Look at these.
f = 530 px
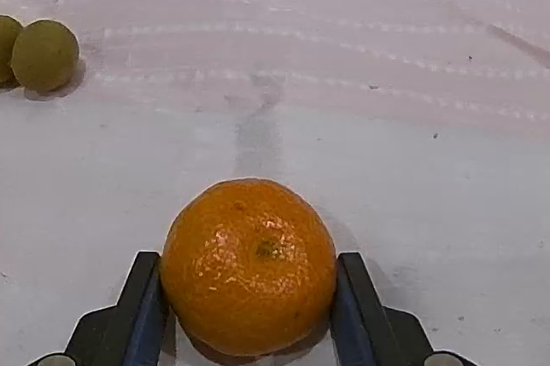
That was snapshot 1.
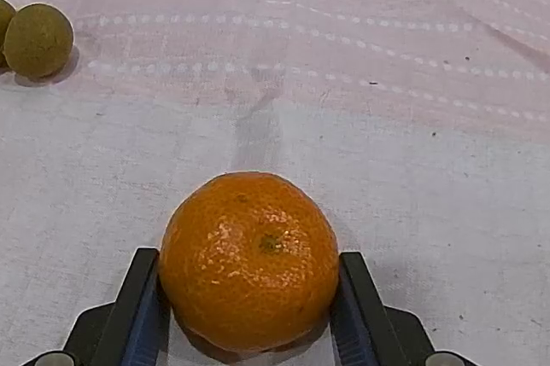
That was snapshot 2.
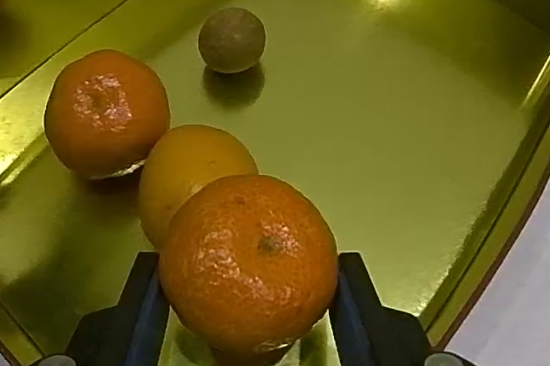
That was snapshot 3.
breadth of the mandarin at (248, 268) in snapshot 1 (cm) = 3.6
